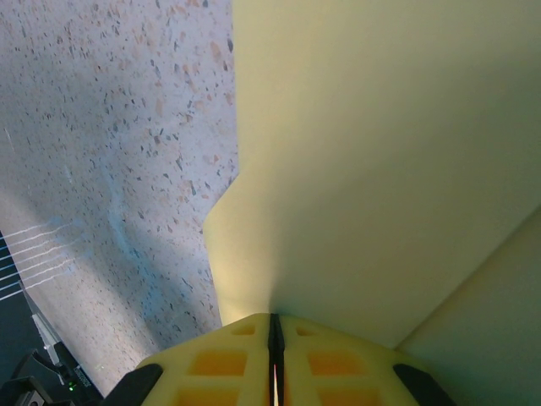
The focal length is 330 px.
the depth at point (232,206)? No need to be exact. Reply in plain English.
Depth: 90 millimetres.

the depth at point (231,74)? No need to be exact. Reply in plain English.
Depth: 74 millimetres.

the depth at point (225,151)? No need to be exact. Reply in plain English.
Depth: 85 millimetres.

